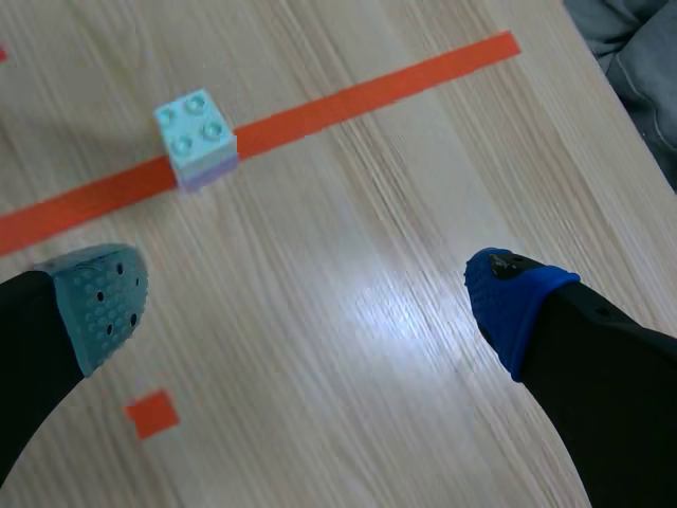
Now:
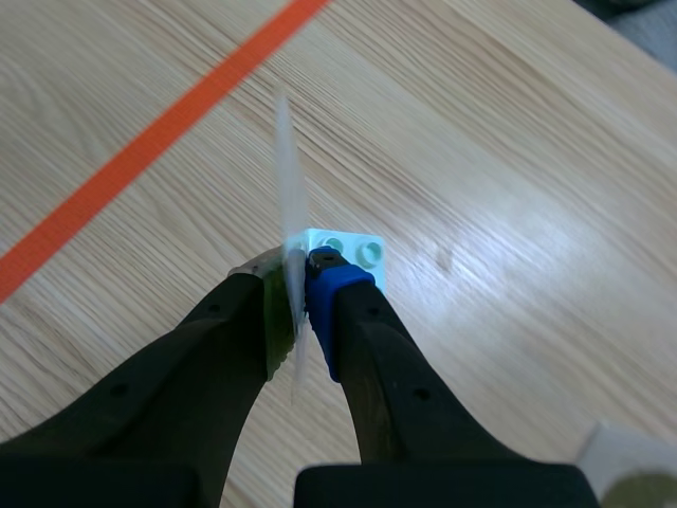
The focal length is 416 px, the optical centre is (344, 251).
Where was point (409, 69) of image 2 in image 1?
[500, 174]
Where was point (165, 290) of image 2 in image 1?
[196, 294]
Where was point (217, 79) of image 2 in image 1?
[323, 109]
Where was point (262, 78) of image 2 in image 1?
[365, 126]
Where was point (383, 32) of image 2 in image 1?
[489, 129]
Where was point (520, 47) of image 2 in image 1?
[604, 195]
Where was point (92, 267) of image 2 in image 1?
[135, 242]
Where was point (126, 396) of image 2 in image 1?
on the gripper
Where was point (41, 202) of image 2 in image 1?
[111, 158]
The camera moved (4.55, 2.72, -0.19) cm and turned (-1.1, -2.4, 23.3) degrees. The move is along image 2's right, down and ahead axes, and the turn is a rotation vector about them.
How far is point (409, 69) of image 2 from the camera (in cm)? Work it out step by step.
In image 1: (500, 174)
Lens distortion: small
With the camera's turn undone = (500, 174) rotated by (1.1, 2.4, -23.3) degrees = (475, 105)
Shift in x = 475 - 409 = 66 px
Pixels from centre = 475 - 344 = 131 px
Depth = (focal length * move right - pixels from centre * move ahead) / shift = (416 * 4.55 - 131 * (-0.19)) / 66 = (1892.8 - (-24.89)) / 66 = 1917.69 / 66 = 29.1 cm
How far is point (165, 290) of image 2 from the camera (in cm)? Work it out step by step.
In image 1: (196, 294)
Lens distortion: small
With the camera's turn undone = (196, 294) rotated by (1.1, 2.4, -23.3) degrees = (242, 336)
Shift in x = 242 - 165 = 77 px
Pixels from centre = 242 - 344 = -102 px
Depth = (focal length * move right - pixels from centre * move ahead) / shift = (416 * 4.55 - (-102) * (-0.19)) / 77 = (1892.8 - 19.38) / 77 = 1873.42 / 77 = 24.3 cm
